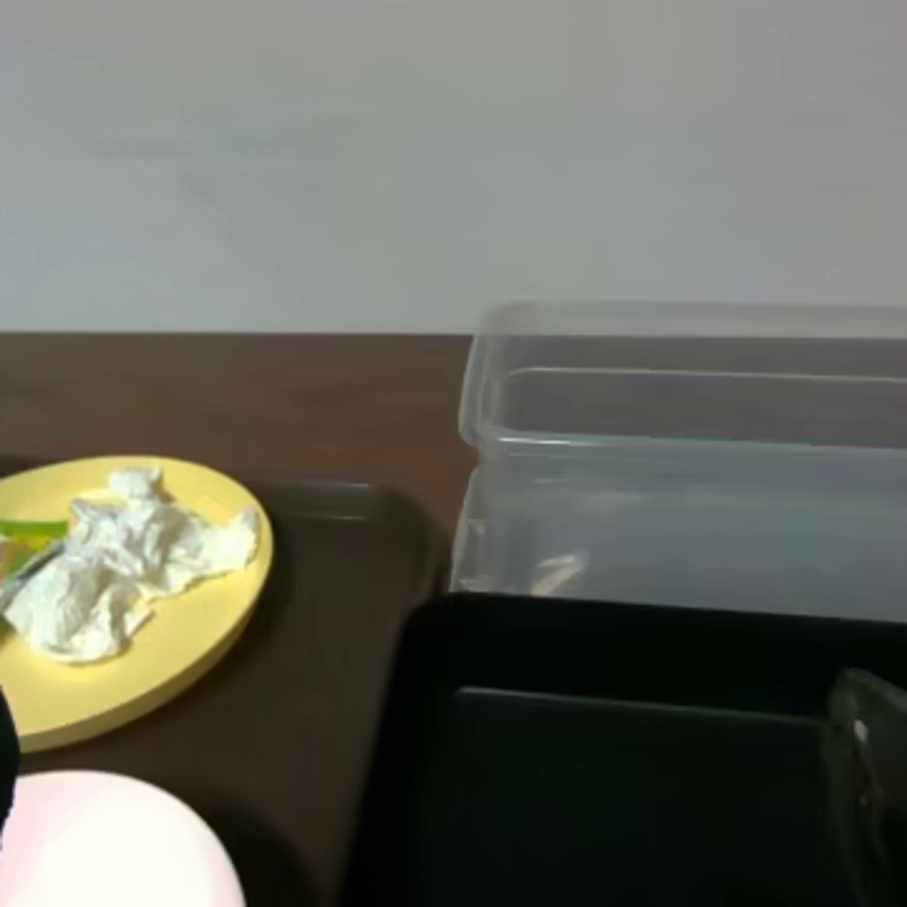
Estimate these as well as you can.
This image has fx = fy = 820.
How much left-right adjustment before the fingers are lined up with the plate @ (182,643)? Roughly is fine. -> left: 9 centimeters
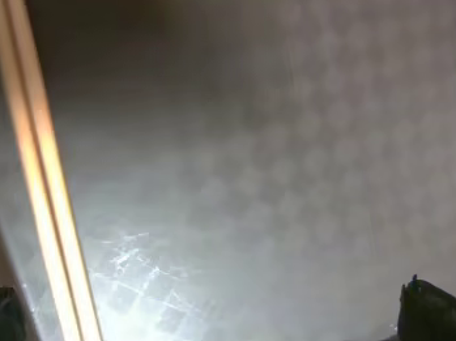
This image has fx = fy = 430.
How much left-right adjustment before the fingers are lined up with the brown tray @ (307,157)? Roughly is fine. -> right: 5 centimeters
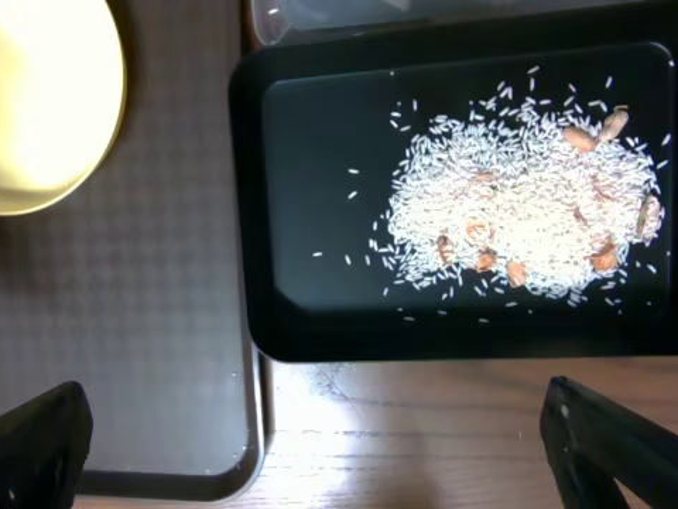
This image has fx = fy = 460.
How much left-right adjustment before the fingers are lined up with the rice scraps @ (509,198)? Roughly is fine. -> right: 12 centimeters
